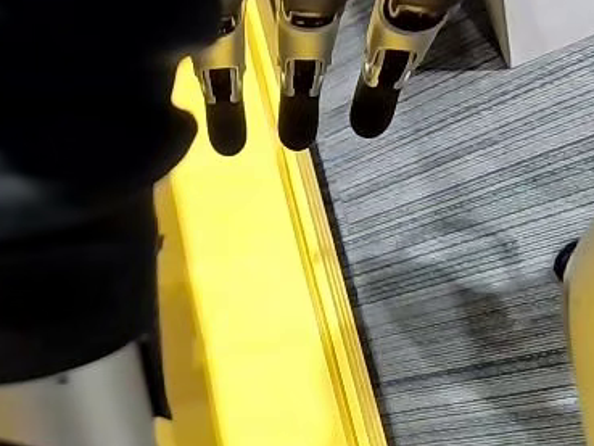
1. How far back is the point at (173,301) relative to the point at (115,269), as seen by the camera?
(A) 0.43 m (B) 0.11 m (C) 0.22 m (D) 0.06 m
(A) 0.43 m
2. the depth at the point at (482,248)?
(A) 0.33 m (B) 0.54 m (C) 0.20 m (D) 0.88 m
(B) 0.54 m
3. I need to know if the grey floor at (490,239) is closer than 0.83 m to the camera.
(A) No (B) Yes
(B) Yes
